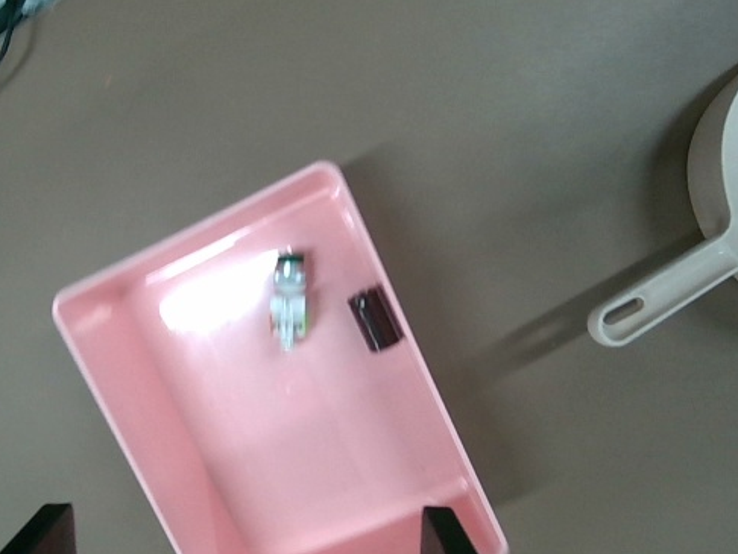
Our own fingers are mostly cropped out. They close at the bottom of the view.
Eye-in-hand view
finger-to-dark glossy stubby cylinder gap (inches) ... 13.8
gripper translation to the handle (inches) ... right 11.9, up 2.8, forward 10.4
